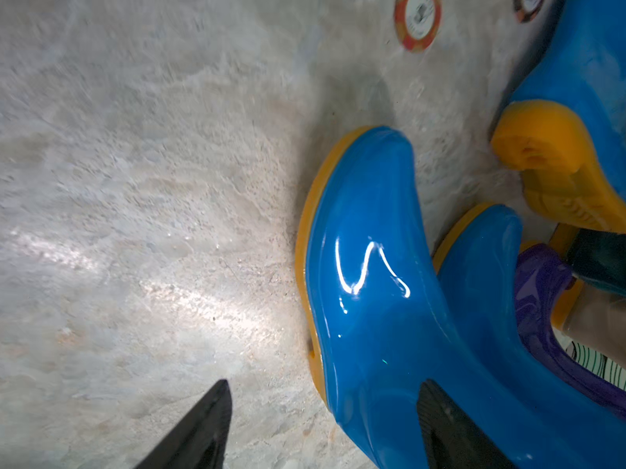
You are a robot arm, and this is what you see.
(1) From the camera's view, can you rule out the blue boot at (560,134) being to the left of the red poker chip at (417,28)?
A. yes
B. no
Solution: A.
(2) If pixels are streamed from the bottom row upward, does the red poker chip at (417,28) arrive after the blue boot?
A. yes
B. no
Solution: A.
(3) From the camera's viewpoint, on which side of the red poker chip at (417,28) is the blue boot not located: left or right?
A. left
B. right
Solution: A.
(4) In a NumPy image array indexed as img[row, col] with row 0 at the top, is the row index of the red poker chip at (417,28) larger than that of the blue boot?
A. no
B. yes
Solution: A.
